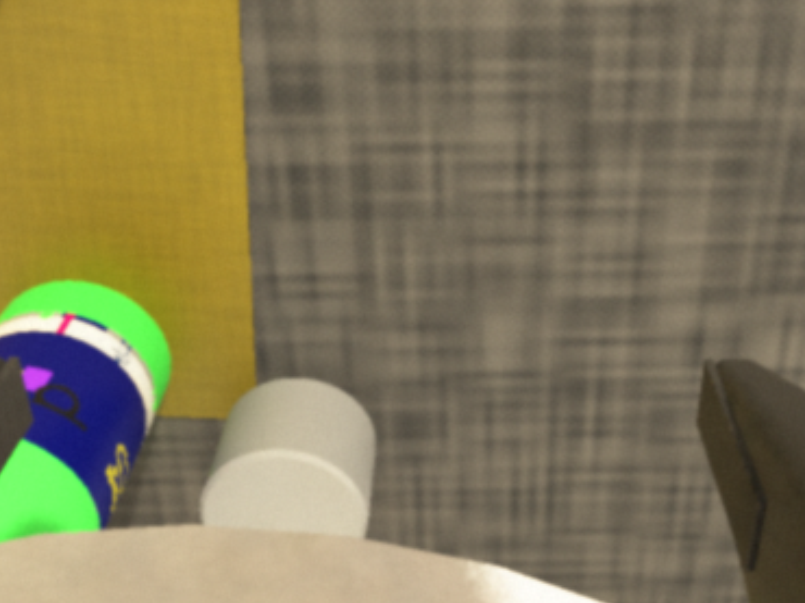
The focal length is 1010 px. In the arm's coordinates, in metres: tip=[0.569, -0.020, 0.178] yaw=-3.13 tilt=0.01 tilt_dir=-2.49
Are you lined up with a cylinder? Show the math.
Cylinder: at (292, 462)
Going straight down, the gripper lands at: (407, 70)
Offset right in the picture: about -0.029 m
Offset up in the picture: about -0.089 m
Picture right, in the arm's axes = (cos(yaw), sin(yaw)) = (cos(-3.13), sin(-3.13)) = (-1.000, -0.012)
Picture up, in the arm's axes = (-sin(yaw), cos(yaw)) = (0.012, -1.000)
Move = offset right * picture right + offset up * picture up = -0.029 * (-1.000, -0.012) + (-0.089) * (0.012, -1.000) = (0.028, 0.089) m
Goal = tip + move = (0.569, -0.020) + (0.028, 0.089) = (0.597, 0.069) m
Distance to move = sqrt(0.028^2 + 0.089^2) = 0.093 m
Lined up (within 0.02 m)? 0.093 >= 0.02, so no
